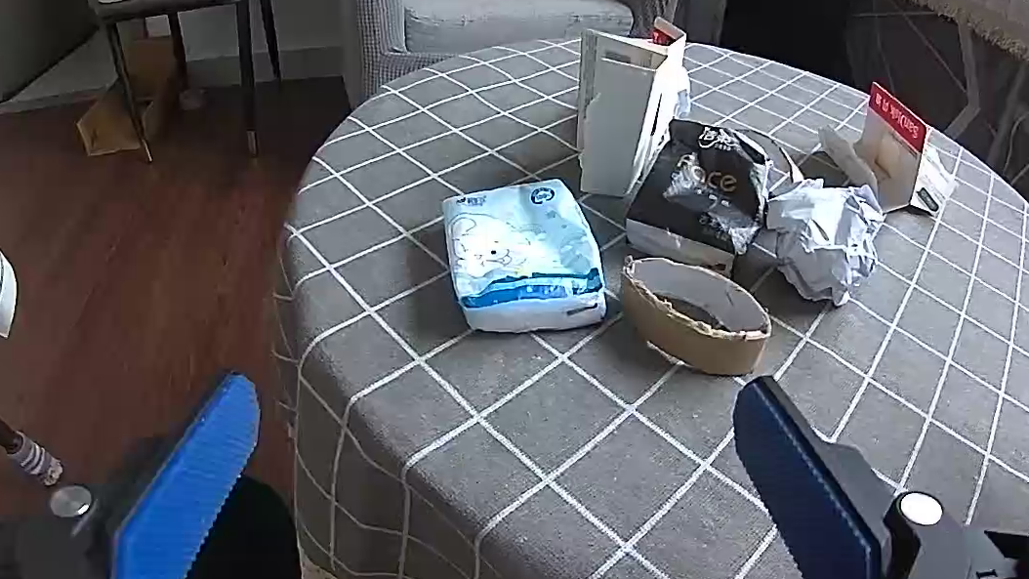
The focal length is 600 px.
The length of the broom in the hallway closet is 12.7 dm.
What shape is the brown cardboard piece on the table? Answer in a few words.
An oval ring

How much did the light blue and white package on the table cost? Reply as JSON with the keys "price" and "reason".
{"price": null, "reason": "The photo doesn't show what the package cost, so I can't tell."}

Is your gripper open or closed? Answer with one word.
Open

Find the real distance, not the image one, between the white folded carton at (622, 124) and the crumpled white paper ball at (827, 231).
approximately 106 mm

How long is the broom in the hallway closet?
The broom in the hallway closet is 12.7 dm long.

